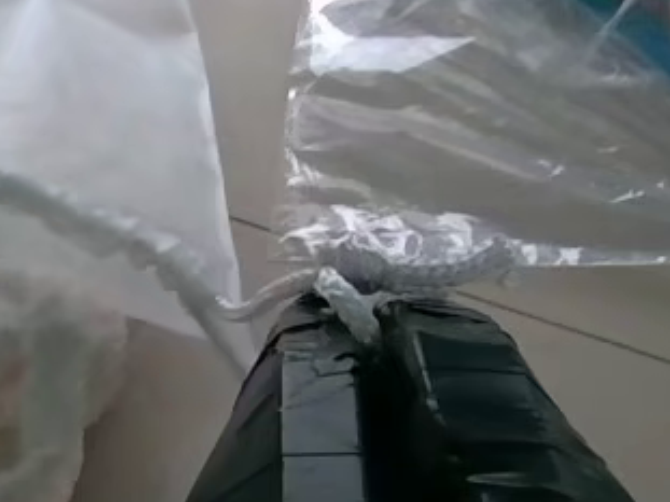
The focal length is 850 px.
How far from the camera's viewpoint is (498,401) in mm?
71

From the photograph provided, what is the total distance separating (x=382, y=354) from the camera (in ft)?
0.27

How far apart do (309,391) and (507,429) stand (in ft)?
0.05

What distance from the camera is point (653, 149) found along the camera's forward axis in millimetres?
271

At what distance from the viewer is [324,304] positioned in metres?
0.09

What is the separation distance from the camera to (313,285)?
9.3 cm

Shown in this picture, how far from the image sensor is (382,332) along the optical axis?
0.08 meters

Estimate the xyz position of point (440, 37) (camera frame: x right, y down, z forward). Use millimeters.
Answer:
(33, -69, 278)

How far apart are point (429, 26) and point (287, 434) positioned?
233 mm

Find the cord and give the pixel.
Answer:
[95,225]

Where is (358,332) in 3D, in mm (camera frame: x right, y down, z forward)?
(2, 8, 82)

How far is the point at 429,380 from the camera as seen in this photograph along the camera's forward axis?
0.237 ft

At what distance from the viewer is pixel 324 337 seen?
81 mm
